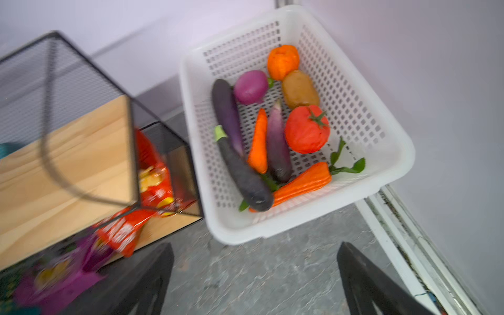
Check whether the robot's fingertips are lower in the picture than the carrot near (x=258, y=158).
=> Yes.
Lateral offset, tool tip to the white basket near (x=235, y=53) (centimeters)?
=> Something like 3.6 centimeters to the left.
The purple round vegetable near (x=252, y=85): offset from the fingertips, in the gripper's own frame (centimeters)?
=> Measured from the fingertips in the tool frame, the purple round vegetable near (x=252, y=85) lies 0.1 centimeters to the right, 4.1 centimeters up and 29.5 centimeters forward.
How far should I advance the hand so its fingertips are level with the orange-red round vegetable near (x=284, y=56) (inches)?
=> 12.8 inches ahead.
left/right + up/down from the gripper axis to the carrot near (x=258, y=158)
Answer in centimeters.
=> To center the carrot near (x=258, y=158) on the tool axis, the gripper moves 0.9 centimeters to the right and 5.9 centimeters down.
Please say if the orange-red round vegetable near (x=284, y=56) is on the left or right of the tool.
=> Hmm, right.
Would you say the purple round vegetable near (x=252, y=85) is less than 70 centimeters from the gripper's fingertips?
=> Yes
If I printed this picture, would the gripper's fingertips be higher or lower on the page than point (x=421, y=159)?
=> In the picture, the gripper's fingertips appear lower than point (x=421, y=159).
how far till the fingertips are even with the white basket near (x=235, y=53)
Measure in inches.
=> 14.2 inches forward.
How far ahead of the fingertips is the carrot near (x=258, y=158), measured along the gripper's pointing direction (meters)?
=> 0.206 meters or so.
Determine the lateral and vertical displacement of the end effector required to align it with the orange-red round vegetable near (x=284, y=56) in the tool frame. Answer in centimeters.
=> The gripper should go 6.2 centimeters to the right and 8.8 centimeters up.
